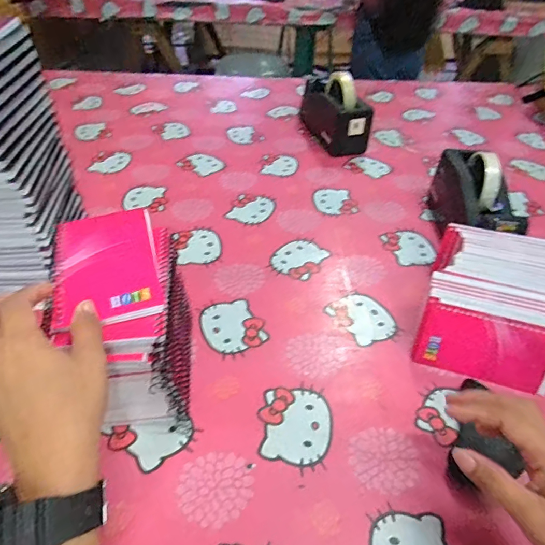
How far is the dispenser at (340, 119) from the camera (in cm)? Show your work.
Edges: (338, 70), (338, 157)
Real size ≈ 17.6 cm
Apparent size = 157 − 70 = 87 px
Focal length ≈ 410 px
Distance = focal length × real size / apparent size = 410 × 17.6 / 87 = 82.9 cm
